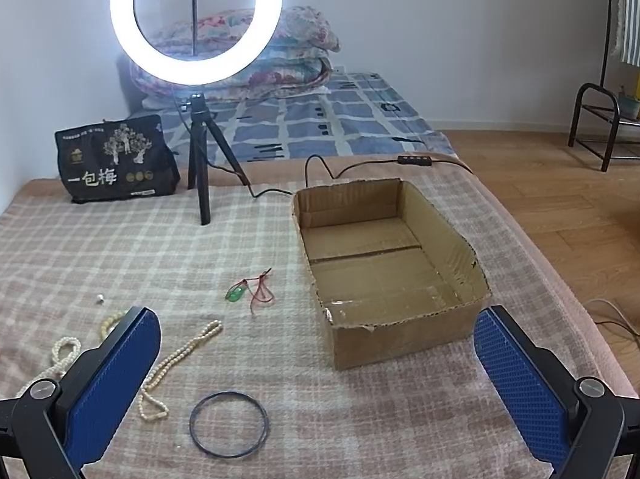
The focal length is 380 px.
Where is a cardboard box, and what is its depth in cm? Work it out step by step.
Pixel: (401, 285)
Edge pixels: (314, 282), (466, 243)
Size in pixels = sqrt((466 - 314)**2 + (282 - 243)**2) = 157 px
True size ~ 18.2 cm
Distance from the camera = focal length * true size / size in pixels = 380 * 18.2 / 157 = 44.1 cm
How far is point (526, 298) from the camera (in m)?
0.381
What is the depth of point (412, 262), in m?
0.456
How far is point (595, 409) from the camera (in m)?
0.052
